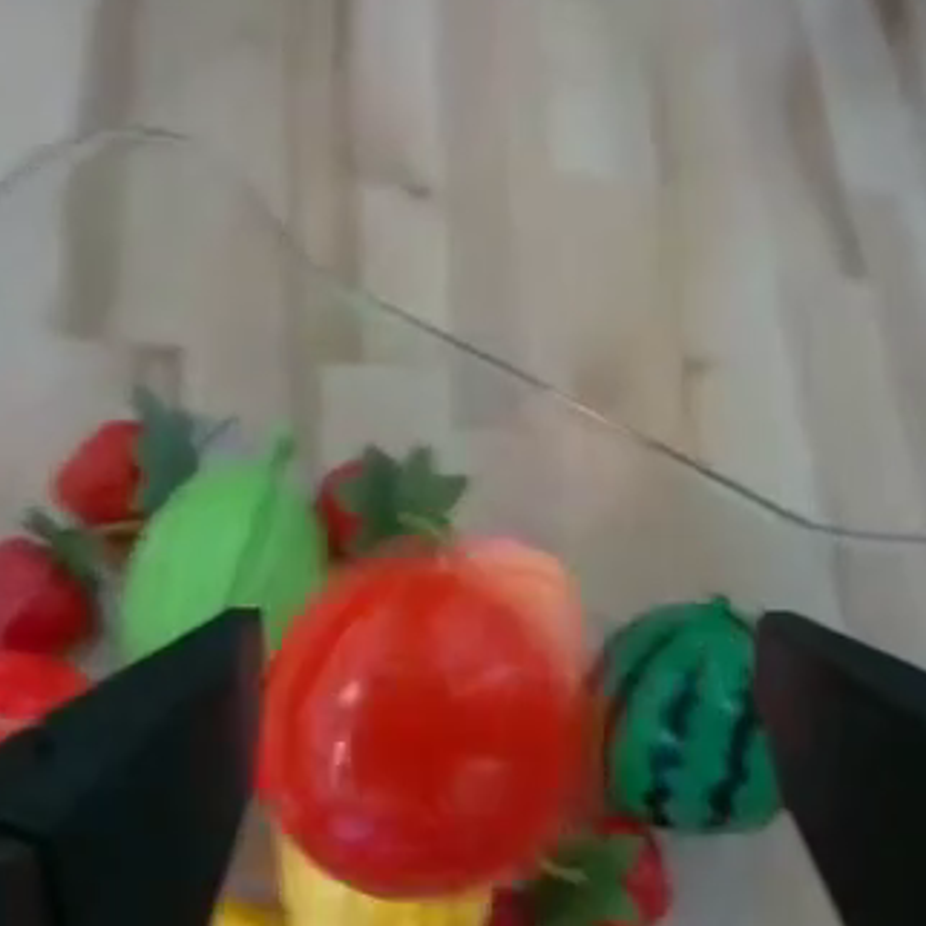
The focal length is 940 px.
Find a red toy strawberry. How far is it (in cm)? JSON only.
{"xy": [33, 579], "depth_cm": 22.8}
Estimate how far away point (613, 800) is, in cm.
24.4
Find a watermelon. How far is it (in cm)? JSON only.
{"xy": [691, 780], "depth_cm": 22.9}
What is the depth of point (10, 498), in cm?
26.7
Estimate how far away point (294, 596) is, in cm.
23.5
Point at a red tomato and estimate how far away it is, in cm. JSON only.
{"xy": [7, 688], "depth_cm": 20.2}
